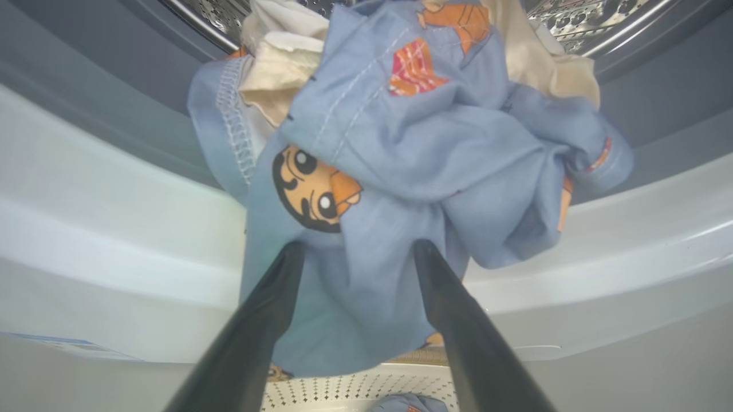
Prompt: Camera-to-surface at 188,39 range (inches)? Just the number.
Response: 4.9

